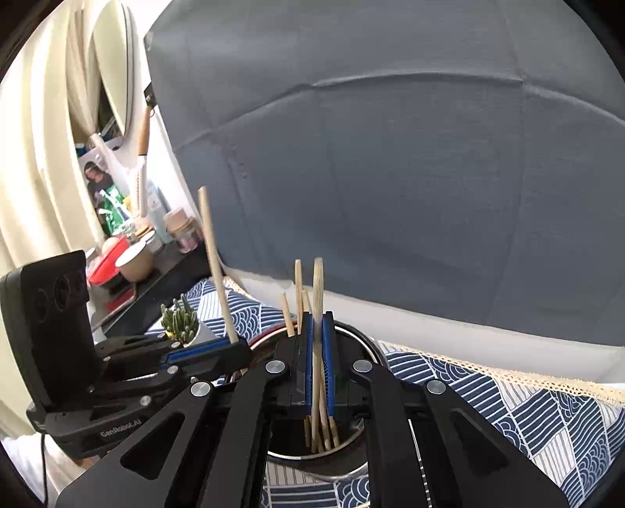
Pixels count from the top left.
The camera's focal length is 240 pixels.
Operator: From where this photo was taken, how far away is the spot at (440, 97), in millimeters? Digits only.
Robot: 152
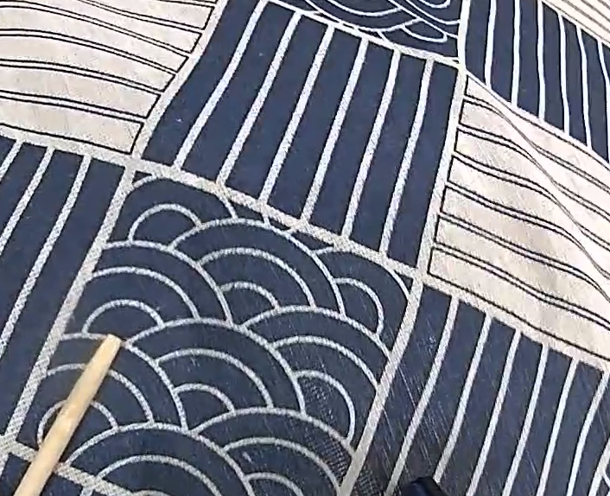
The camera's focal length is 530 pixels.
Operator: From where this photo was taken, how far away is the spot at (333, 481), in millimeters? Digits only.
Robot: 111
